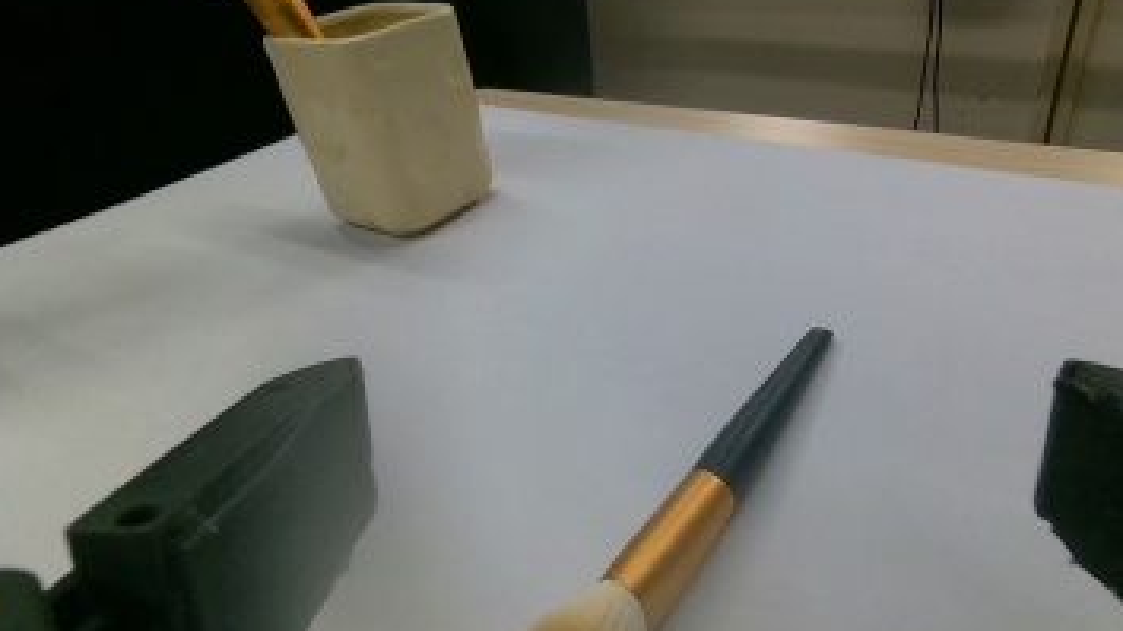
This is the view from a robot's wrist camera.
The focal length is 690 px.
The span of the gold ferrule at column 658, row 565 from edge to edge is 1.8 cm.
